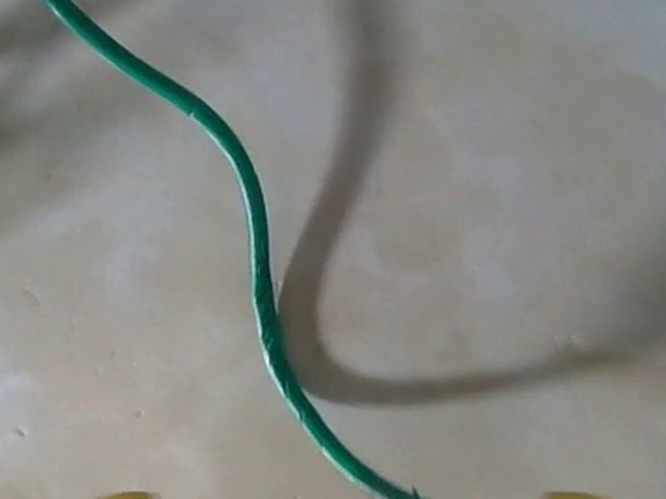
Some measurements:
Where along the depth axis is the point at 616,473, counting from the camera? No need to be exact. 10 cm.
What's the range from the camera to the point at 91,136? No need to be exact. 12 cm.
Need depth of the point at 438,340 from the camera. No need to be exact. 11 cm.
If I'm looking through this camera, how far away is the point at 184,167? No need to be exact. 12 cm.
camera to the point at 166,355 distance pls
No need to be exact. 12 cm.
